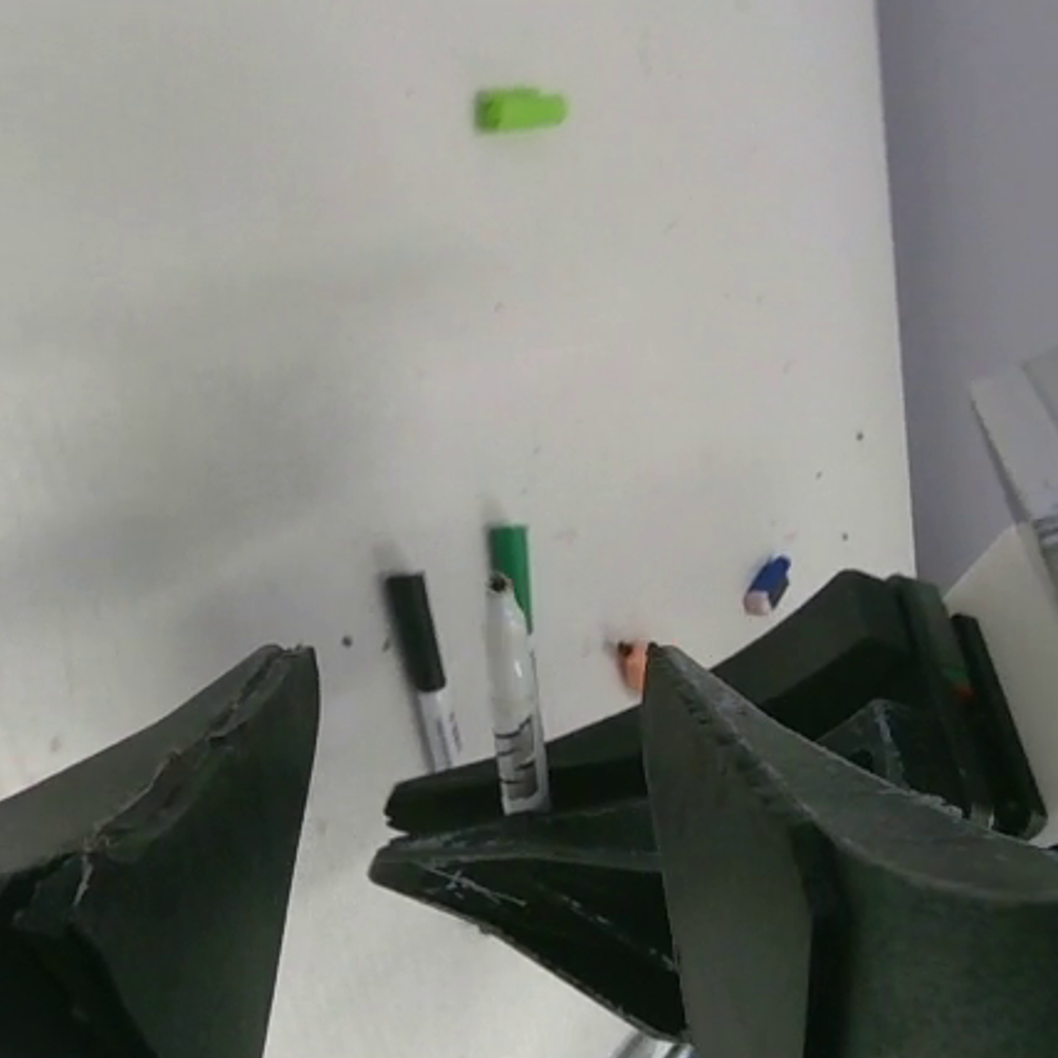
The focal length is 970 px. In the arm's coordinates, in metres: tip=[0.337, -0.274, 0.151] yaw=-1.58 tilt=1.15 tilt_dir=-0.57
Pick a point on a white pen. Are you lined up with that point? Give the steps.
White pen: pixel (527, 774)
Spot straight below the gripper: (70, 623)
Error right in the picture ≈ 0.049 m
Error up in the picture ≈ -0.030 m
Picture right, in the arm's axes = (cos(yaw), sin(yaw)) = (cos(-1.58), sin(-1.58)) = (-0.009, -1.000)
Picture up, in the arm's axes = (-sin(yaw), cos(yaw)) = (1.000, -0.009)
Move = error right * picture right + error up * picture up = 0.049 * (-0.009, -1.000) + (-0.030) * (1.000, -0.009) = (-0.030, -0.049) m
Target = tip + move = (0.337, -0.274) + (-0.030, -0.049) = (0.307, -0.323) m
Distance to move = sqrt((-0.030)^2 + (-0.049)^2) = 0.057 m
Lined up (within 0.02 m)? 0.057 >= 0.02, so no
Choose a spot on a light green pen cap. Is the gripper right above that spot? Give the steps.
Light green pen cap: pixel (515, 107)
Spot straight below the gripper: (70, 623)
Error right in the picture ≈ 0.148 m
Error up in the picture ≈ 0.173 m
Picture right, in the arm's axes = (cos(yaw), sin(yaw)) = (cos(-1.58), sin(-1.58)) = (-0.009, -1.000)
Picture up, in the arm's axes = (-sin(yaw), cos(yaw)) = (1.000, -0.009)
Move = error right * picture right + error up * picture up = 0.148 * (-0.009, -1.000) + 0.173 * (1.000, -0.009) = (0.172, -0.150) m
Target = tip + move = (0.337, -0.274) + (0.172, -0.150) = (0.509, -0.424) m
Distance to move = sqrt(0.172^2 + (-0.150)^2) = 0.228 m
Lined up (within 0.02 m)? 0.228 >= 0.02, so no
